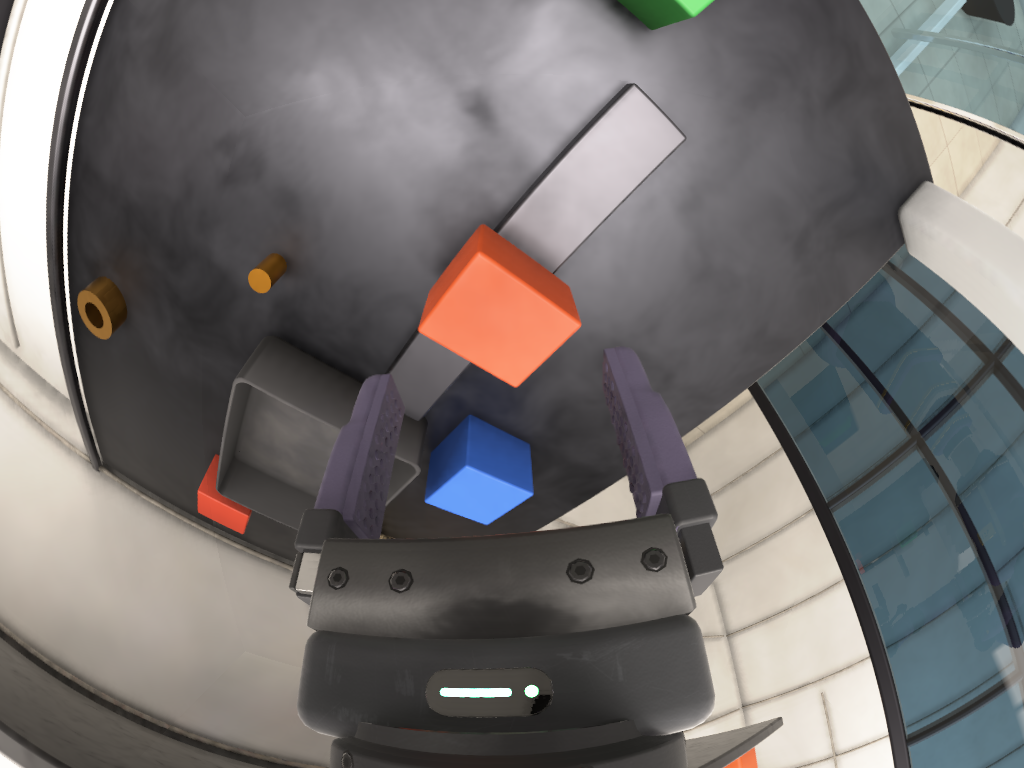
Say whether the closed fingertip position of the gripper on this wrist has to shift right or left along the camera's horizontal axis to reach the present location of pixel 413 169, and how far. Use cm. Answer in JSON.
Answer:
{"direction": "left", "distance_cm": 4.6}

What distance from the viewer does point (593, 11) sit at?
0.408 feet

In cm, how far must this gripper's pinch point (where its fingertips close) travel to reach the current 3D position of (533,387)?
15.1

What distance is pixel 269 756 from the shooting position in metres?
0.279

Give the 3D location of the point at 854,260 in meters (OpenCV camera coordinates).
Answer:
(0.255, -0.092, 0.206)

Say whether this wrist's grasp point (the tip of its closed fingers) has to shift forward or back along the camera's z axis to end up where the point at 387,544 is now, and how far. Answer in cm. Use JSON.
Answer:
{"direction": "back", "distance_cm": 6.2}

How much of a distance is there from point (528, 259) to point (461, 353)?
5.8 centimetres

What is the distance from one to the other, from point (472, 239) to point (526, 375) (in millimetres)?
72

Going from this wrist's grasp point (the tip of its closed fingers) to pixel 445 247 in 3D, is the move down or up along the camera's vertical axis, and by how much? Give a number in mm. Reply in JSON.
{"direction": "up", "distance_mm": 74}

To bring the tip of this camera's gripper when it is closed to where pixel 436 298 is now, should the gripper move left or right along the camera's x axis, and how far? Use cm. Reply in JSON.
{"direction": "left", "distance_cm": 3.0}

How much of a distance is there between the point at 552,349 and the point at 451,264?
0.218 ft

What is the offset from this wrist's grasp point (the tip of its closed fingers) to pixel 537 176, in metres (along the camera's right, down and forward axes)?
(0.018, -0.105, 0.054)

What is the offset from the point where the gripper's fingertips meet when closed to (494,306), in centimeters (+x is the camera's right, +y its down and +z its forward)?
(-0.3, -3.3, 4.2)

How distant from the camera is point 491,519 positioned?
305 millimetres

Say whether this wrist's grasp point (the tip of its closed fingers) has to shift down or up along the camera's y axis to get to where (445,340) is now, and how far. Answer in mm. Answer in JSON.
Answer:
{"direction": "up", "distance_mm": 19}

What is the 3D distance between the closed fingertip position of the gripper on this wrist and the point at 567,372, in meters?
0.147

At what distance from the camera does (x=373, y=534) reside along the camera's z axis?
94 millimetres

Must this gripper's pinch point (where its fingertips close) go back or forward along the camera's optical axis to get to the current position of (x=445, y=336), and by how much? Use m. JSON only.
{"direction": "forward", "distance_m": 0.051}

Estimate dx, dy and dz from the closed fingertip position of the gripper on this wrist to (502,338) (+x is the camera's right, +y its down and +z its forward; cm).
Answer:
(0.0, -2.0, 5.3)

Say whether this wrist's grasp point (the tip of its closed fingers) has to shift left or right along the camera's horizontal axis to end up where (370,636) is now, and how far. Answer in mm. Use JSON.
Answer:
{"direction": "left", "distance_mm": 20}
